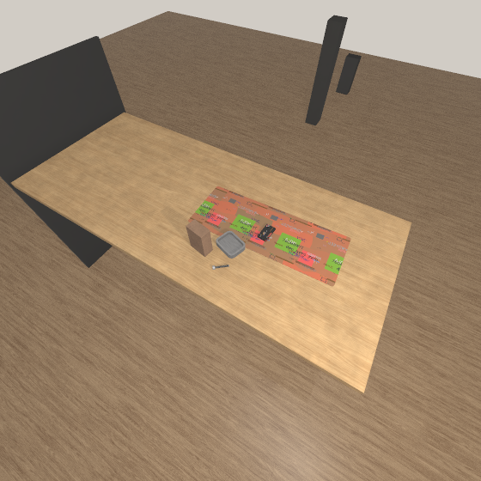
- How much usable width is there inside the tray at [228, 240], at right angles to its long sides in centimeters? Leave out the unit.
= 7
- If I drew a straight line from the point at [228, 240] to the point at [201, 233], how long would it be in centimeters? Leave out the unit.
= 16
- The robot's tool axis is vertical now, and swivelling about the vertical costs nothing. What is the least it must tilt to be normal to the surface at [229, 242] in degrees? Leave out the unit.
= 0
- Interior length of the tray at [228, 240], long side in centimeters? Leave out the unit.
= 9
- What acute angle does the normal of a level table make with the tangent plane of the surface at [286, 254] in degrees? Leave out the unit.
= 90
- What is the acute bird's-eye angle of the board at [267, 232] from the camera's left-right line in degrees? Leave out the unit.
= 55
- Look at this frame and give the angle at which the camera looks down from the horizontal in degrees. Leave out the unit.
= 55
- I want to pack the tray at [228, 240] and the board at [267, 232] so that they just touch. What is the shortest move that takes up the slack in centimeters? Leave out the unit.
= 7
